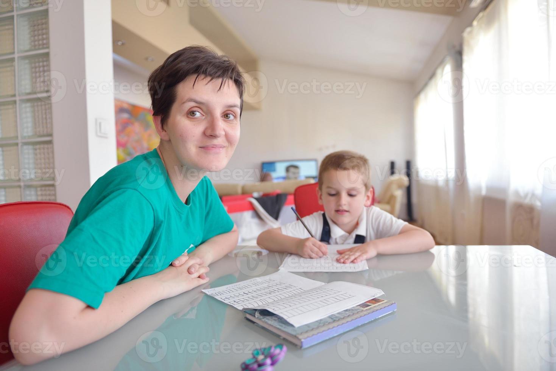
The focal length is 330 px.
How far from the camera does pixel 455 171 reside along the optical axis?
4.16m

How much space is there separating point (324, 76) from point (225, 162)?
290 inches

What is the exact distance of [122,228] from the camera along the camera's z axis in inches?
24.5

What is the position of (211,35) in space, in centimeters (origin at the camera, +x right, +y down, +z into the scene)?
(-125, -283, 629)

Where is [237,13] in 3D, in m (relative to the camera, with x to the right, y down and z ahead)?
(-0.67, -2.81, 5.45)

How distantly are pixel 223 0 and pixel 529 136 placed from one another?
4.37 m

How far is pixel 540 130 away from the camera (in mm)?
2115

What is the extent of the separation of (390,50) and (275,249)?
5.34m

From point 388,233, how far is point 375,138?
6.47 meters

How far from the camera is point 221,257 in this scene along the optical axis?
114 cm

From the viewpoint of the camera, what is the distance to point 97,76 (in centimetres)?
216

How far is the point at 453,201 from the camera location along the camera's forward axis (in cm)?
431

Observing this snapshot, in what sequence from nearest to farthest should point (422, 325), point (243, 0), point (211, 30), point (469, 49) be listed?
point (422, 325)
point (469, 49)
point (243, 0)
point (211, 30)

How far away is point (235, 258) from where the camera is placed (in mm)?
1156

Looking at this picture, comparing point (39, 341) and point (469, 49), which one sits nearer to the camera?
point (39, 341)

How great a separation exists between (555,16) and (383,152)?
18.6 ft

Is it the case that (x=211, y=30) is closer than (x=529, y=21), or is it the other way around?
(x=529, y=21)

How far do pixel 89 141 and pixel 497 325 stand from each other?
2245 millimetres

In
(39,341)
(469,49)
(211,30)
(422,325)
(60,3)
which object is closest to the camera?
(39,341)

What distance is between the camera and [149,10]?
359 cm

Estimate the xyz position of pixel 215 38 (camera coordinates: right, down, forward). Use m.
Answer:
(-1.21, -2.84, 6.44)

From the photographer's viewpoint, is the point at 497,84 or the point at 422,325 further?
the point at 497,84

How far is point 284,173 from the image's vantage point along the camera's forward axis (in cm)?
782
